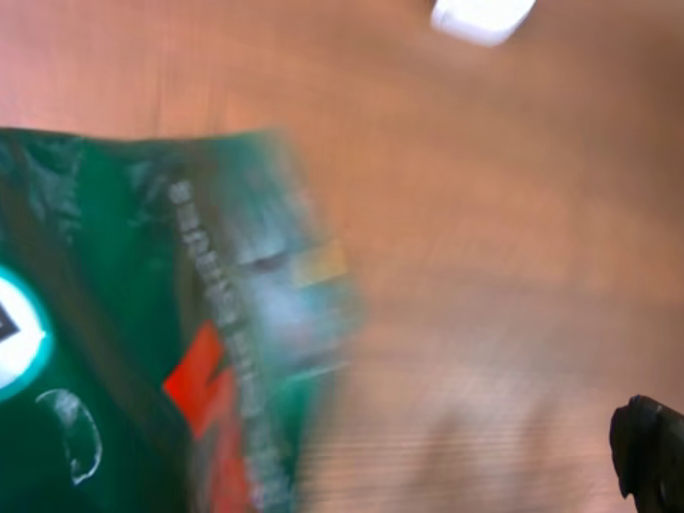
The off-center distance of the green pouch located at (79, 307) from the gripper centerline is 17.2 centimeters to the left.
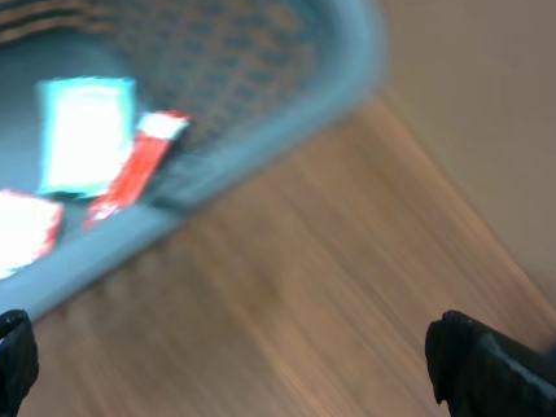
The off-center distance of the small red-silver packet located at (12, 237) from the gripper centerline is 19.3 centimeters to the left.
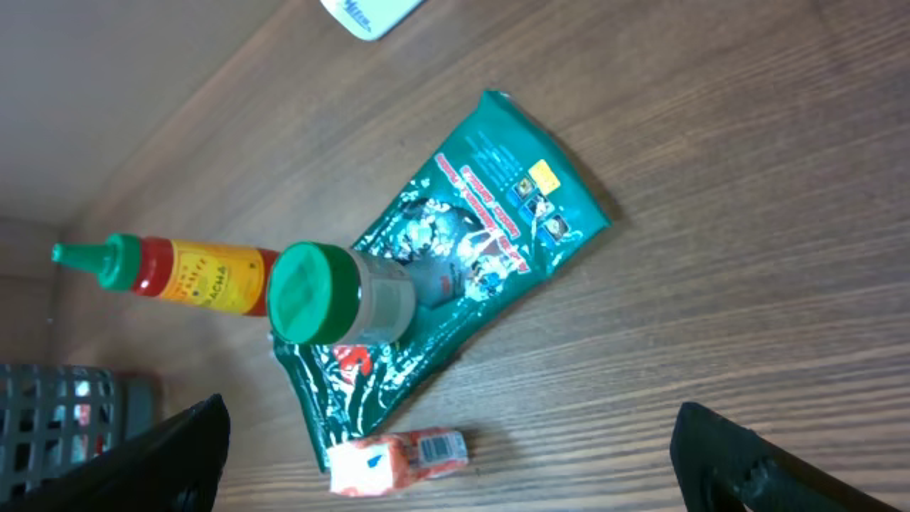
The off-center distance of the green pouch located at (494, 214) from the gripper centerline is 2.7 centimeters to the right.
